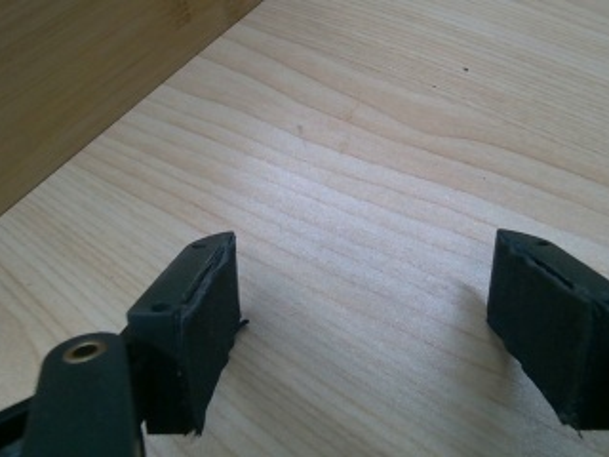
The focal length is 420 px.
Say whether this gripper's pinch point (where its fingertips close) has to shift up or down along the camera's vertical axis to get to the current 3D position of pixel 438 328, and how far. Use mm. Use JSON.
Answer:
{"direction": "down", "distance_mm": 19}

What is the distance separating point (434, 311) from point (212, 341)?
0.059m

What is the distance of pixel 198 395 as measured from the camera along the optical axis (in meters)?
0.067

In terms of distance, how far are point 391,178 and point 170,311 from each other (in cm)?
8.5

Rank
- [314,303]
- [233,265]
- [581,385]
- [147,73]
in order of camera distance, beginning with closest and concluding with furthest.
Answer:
[581,385]
[233,265]
[314,303]
[147,73]

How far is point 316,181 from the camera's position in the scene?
12.8cm

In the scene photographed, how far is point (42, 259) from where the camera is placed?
11.9 cm

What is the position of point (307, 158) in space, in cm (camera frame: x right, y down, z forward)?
(0.1, -2.2, 13.3)

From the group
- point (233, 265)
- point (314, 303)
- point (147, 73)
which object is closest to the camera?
point (233, 265)

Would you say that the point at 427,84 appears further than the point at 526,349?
Yes

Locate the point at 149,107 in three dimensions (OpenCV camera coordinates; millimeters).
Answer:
(-54, -42, 148)

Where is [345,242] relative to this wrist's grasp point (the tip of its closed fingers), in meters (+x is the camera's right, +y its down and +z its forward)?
(-0.004, -0.002, 0.005)

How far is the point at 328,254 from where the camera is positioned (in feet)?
0.378

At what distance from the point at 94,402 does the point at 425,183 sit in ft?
0.339

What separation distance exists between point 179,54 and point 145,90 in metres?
0.019

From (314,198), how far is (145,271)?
5.2 cm

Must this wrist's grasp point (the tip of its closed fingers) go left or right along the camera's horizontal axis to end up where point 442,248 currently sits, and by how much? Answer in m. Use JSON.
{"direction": "right", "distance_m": 0.023}

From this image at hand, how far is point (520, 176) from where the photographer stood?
0.411ft

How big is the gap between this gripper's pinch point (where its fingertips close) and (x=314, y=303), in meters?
0.019

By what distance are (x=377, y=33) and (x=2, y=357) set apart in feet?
0.532

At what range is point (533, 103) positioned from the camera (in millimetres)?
141

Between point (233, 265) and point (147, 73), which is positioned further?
point (147, 73)

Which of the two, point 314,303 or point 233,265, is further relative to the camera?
point 314,303

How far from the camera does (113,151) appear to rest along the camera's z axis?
13.8 centimetres

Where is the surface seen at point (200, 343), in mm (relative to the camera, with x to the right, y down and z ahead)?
(-17, 19, 68)

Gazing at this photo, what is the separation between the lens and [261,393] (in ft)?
0.320

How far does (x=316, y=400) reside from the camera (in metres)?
0.096
